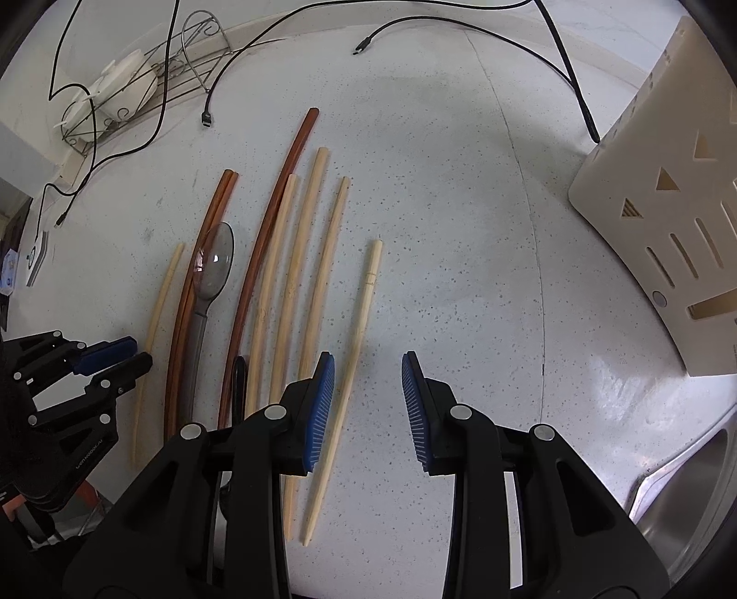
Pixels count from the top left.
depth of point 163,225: 18.6 cm.
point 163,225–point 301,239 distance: 13.5 cm.
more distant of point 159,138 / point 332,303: Point 159,138.
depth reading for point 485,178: 16.4 cm.
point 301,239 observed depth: 16.1 cm.
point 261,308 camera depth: 15.5 cm.
